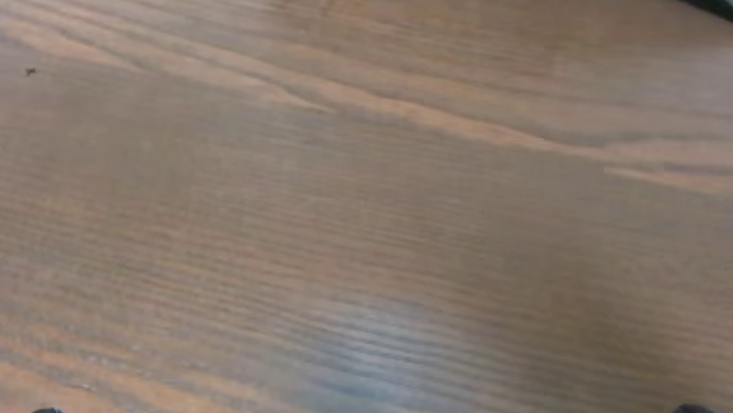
Query: If I'm looking through this camera, how far away is the spot at (234, 178) (cm)?
Result: 28.1 cm
Query: When you look at this picture and think about how far things are from the camera, which would you say is nearer, the spot at (326, 47) or the spot at (128, 387)?
Result: the spot at (128, 387)
Query: Need depth of the spot at (561, 178) from the camera. [cm]
Result: 30.2 cm
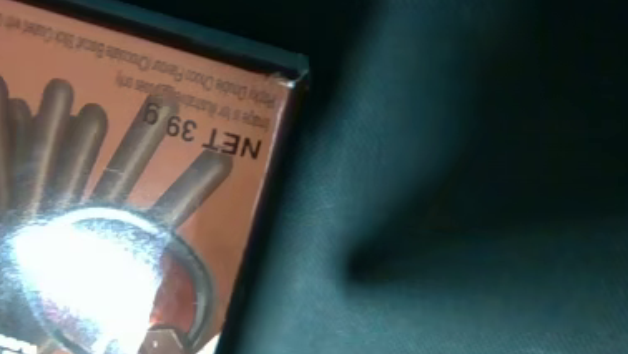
Query: If I'm looking through this camera, how far away is the spot at (597, 173) (cm)?
Result: 9.7 cm
Query: Need depth of the spot at (447, 238) from the camera. [cm]
Result: 10.6 cm
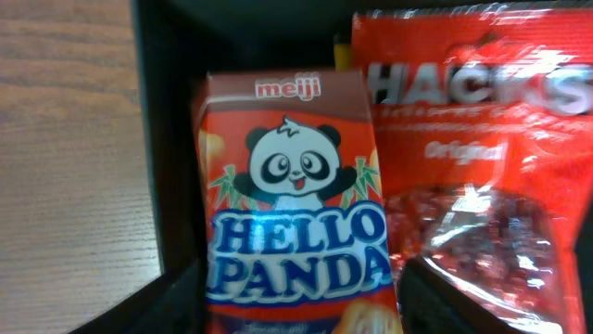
Query: If I'm looking through this camera, how far away is the spot at (456, 316) (cm)?
Result: 6.1 cm
Query: Need depth of the spot at (377, 41) from the camera. [cm]
Result: 12.9 cm
